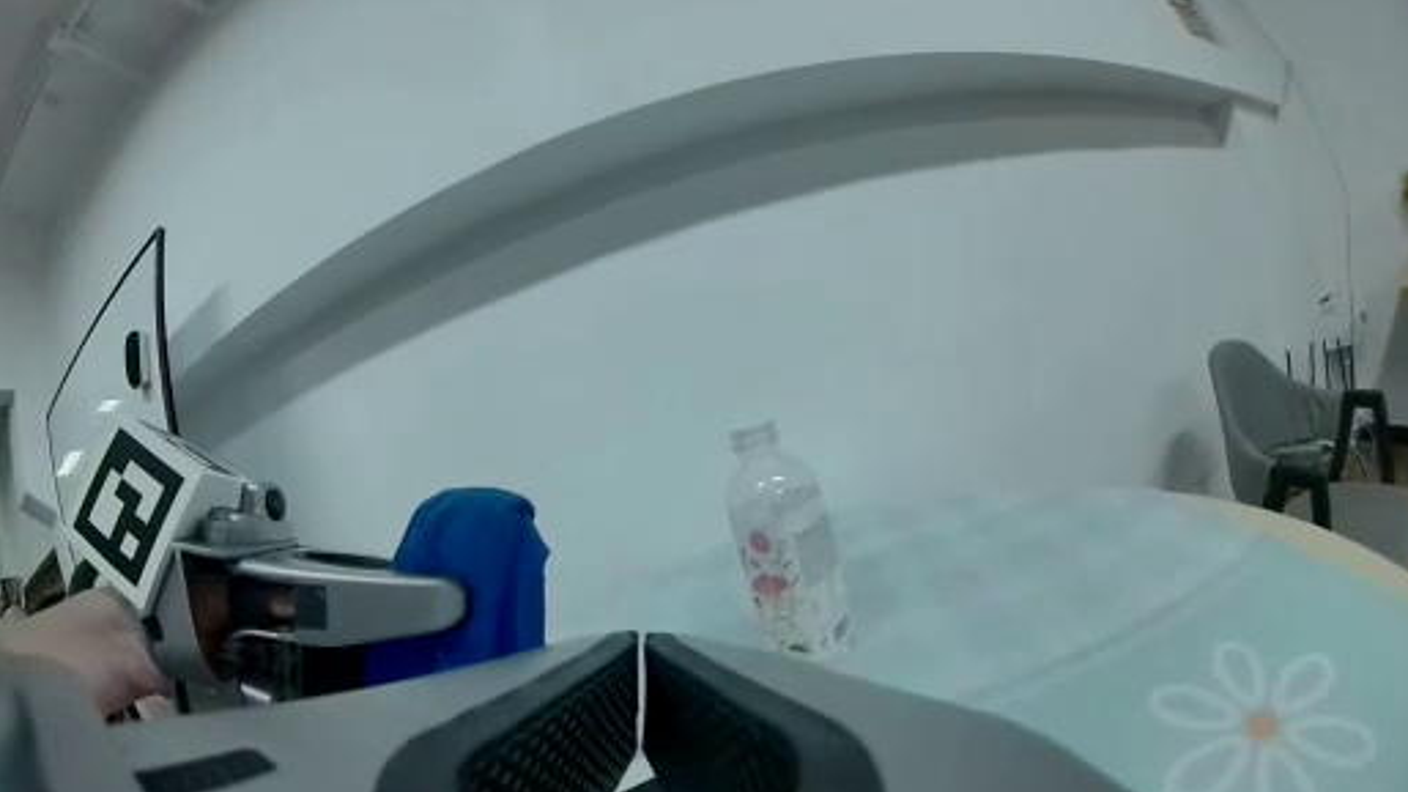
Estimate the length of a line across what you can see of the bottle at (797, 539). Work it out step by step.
Physical size: about 8.1 cm
Edges: (739, 557), (831, 530)
Size in the image = sqrt((831 - 739)^2 + (557 - 530)^2) = 96 px
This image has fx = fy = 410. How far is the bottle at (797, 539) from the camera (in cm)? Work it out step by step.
Distance from the camera = focal length * physical size / size in the image = 410 * 8.1 / 96 = 34.6 cm
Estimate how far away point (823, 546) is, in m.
0.32
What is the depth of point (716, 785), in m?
0.07
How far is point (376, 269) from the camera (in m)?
0.72
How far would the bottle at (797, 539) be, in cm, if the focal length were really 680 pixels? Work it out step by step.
Distance from the camera = focal length * physical size / size in the image = 680 * 8.1 / 96 = 57.4 cm
